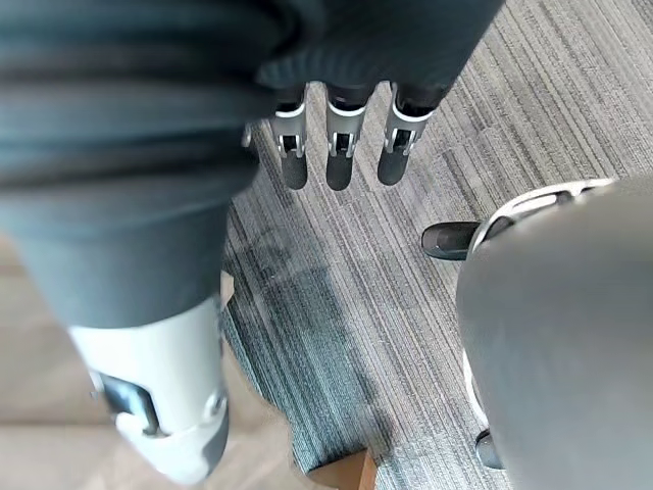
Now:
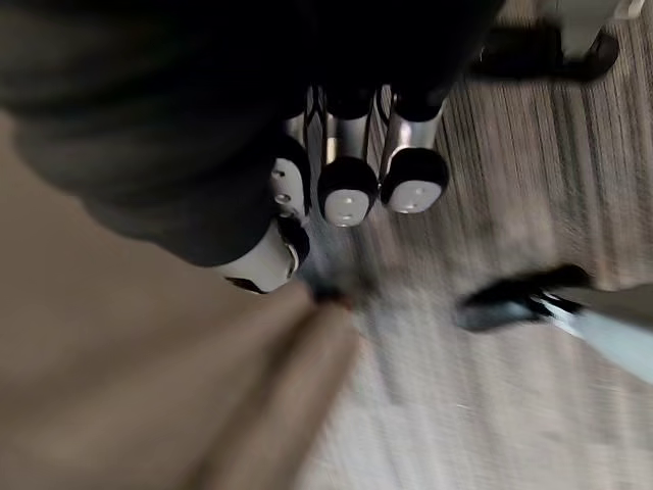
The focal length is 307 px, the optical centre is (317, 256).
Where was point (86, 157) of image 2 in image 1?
on the gripper
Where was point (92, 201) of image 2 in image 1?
on the gripper
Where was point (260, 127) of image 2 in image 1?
on the gripper
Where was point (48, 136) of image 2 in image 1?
on the gripper
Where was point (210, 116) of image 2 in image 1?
on the gripper
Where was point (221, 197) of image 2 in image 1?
on the gripper
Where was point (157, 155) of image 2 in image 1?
on the gripper
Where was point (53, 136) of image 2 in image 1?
on the gripper
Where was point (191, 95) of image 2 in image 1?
on the gripper
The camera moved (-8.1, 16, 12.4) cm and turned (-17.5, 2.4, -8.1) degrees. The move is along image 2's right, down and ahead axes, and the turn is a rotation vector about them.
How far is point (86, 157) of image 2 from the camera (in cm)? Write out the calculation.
Match in image 1: it moves with the camera, so can't triangulate
Estimated depth: about 6.3 cm
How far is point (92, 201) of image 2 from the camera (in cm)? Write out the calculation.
Match in image 1: it moves with the camera, so can't triangulate
Estimated depth: about 7.7 cm
